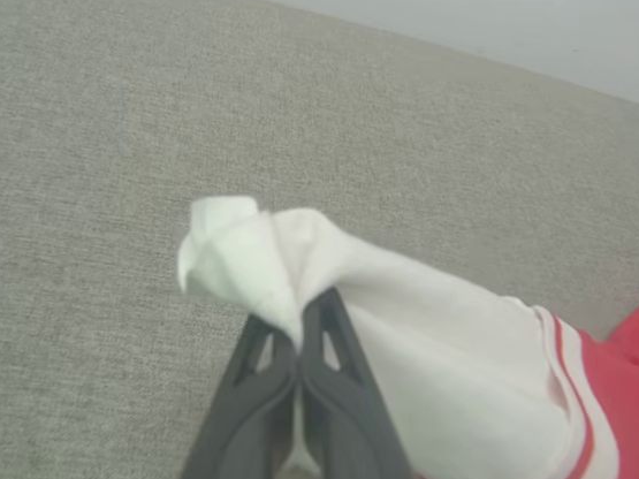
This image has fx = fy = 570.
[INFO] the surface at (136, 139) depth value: 25.3 cm
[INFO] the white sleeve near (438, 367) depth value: 11.2 cm
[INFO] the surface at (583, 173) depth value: 34.8 cm
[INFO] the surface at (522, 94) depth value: 42.5 cm
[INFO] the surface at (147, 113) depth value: 26.9 cm
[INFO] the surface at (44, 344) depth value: 17.7 cm
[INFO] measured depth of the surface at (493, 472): 12.0 cm
